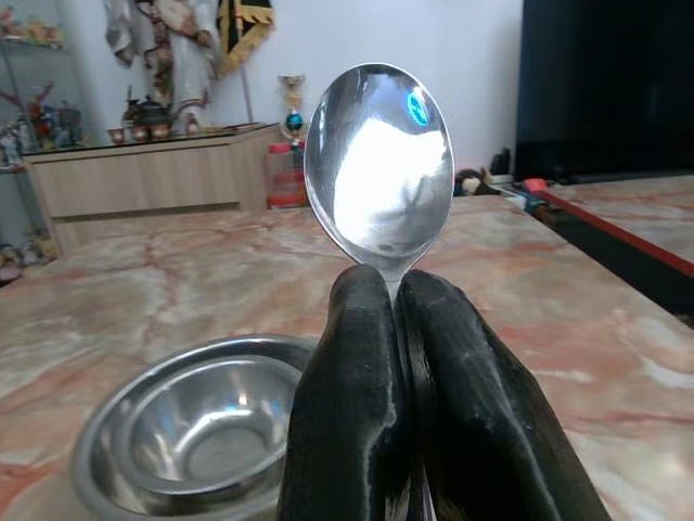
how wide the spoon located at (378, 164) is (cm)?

4.5cm

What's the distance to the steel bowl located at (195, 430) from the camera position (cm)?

28.5cm

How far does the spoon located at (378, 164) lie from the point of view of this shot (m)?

0.119m

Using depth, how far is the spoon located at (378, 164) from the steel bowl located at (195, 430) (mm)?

242mm

